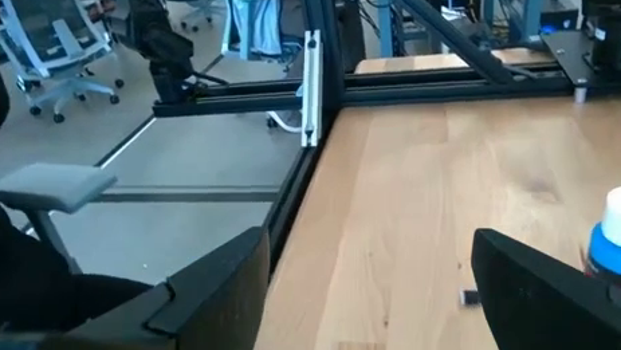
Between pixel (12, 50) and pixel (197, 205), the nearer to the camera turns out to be pixel (197, 205).
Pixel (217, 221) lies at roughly 1.87 m from the camera.
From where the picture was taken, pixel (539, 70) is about 0.56 m away.
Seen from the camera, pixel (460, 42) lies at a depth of 0.52 m.
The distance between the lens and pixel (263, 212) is 1.87 m.
